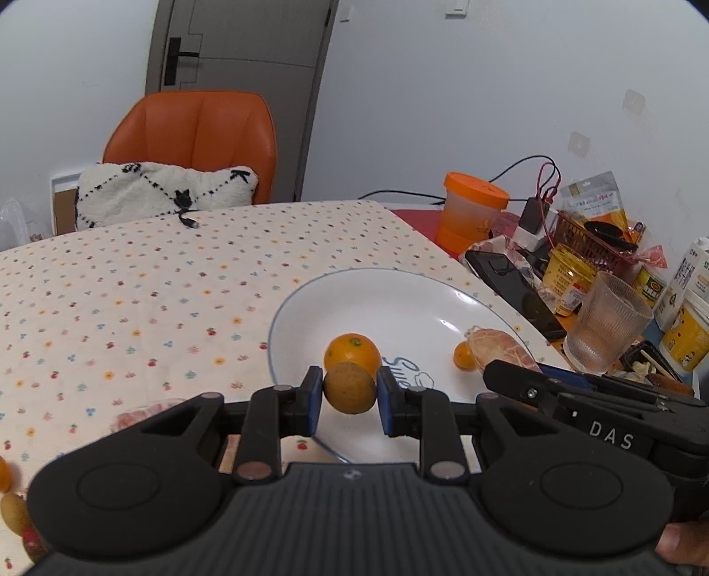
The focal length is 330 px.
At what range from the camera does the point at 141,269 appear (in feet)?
0.962

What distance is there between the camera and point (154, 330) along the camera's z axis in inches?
9.24

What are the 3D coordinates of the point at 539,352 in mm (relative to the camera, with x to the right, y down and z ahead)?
(193, 57, 297)

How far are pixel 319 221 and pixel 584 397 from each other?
1.327 feet

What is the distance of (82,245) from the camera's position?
0.303 metres

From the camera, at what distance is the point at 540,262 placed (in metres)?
0.508

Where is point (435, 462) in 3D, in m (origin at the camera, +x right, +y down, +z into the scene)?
(0.018, 0.036, 0.064)

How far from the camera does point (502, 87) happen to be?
743 mm

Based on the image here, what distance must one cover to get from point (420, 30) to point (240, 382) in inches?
50.39

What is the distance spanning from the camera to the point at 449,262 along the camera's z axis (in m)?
0.415

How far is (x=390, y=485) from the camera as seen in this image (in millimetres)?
55

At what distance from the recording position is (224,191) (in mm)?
684

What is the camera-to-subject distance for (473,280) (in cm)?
38.3

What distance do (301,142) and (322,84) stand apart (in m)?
0.344

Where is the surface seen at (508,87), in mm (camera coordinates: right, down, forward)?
(446, -598, 729)

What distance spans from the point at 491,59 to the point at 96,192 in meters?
1.123

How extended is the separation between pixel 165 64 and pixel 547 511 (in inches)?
66.07

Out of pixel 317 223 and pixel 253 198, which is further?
pixel 253 198

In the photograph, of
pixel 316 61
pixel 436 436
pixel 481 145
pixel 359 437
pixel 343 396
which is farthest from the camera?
pixel 316 61

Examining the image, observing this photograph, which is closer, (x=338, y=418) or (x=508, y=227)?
(x=338, y=418)

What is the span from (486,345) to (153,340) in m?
0.244

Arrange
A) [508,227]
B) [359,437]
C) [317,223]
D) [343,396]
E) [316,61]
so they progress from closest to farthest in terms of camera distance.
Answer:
[343,396] → [359,437] → [317,223] → [508,227] → [316,61]

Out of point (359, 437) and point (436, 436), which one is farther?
point (359, 437)
